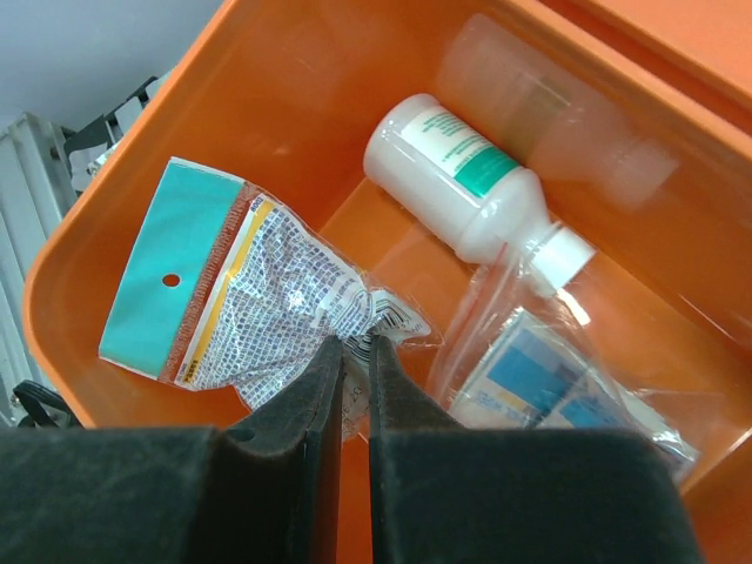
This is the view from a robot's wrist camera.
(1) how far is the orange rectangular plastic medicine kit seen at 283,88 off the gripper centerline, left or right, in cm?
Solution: Close to 2.6 cm left.
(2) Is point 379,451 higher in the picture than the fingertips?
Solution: No.
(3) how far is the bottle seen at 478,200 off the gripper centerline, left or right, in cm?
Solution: Close to 4.5 cm right.
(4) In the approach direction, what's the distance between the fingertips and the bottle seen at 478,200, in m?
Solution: I'd say 0.059 m.
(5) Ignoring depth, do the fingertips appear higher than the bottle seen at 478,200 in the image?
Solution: No.
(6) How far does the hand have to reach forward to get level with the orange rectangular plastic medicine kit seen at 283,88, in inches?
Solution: Still 2.8 in.
